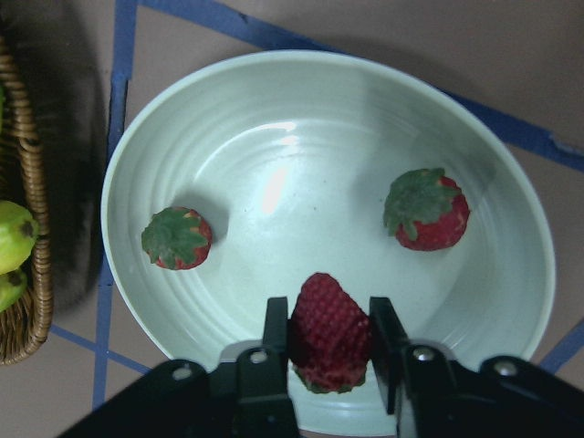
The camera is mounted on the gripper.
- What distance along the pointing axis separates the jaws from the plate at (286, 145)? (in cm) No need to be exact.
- 3 cm
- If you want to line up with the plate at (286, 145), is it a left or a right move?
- left
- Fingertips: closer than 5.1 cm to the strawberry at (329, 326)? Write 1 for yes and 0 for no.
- 1
